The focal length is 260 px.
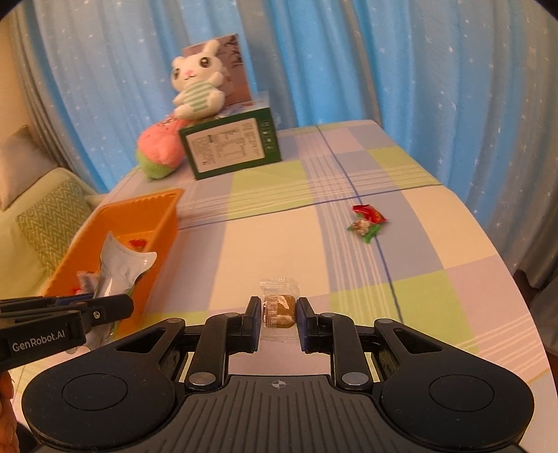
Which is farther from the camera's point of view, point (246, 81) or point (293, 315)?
point (246, 81)

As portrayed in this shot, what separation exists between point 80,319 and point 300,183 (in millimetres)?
421

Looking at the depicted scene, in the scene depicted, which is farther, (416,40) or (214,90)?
(416,40)

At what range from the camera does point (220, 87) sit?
553 millimetres

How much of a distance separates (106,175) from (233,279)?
1349 millimetres

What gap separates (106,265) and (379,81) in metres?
0.81

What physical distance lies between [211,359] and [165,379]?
0.01 meters

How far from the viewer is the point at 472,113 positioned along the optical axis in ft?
1.95

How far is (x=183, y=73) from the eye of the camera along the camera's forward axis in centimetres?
46.0

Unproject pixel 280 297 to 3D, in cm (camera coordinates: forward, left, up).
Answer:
(14.1, -0.1, -3.1)

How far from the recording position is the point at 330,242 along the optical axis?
354 millimetres

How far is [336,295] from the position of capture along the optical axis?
0.949 feet

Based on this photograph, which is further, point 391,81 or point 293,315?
point 391,81

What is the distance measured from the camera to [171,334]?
79 millimetres

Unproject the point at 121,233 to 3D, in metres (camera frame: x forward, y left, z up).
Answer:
(0.473, 0.324, 0.016)

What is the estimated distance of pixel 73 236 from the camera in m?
1.01

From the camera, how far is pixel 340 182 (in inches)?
17.85
